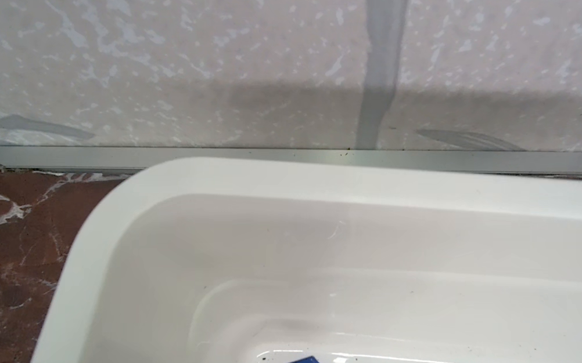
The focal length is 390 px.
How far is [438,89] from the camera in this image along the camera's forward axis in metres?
0.302

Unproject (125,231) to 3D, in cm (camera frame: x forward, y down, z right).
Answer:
(11.6, 1.4, -4.8)

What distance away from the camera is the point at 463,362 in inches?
9.46

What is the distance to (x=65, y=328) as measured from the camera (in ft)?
0.336

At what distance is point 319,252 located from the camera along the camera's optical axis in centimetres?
14.7

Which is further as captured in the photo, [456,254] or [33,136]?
[33,136]

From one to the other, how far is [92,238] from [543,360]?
256 millimetres

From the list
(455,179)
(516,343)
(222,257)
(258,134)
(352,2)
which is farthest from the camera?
(258,134)

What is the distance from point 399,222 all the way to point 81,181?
29.3 centimetres

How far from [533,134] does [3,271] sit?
1.438 feet

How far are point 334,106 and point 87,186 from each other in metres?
0.211

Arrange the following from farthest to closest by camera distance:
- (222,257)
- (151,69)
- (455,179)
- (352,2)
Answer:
(151,69) → (352,2) → (222,257) → (455,179)

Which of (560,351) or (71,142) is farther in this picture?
(71,142)

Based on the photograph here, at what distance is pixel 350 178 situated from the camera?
0.121 metres

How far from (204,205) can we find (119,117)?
253mm

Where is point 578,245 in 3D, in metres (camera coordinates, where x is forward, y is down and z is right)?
(0.126, 0.020, 0.096)

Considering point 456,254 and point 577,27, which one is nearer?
point 456,254

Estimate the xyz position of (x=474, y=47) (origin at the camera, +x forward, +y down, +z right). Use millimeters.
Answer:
(271, -84, 125)

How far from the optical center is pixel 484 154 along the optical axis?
0.348 metres

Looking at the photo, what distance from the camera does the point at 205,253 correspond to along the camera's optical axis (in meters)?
0.145

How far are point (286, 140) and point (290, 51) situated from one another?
90 mm

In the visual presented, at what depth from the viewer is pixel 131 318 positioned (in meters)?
0.121

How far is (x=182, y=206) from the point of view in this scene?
0.123 meters
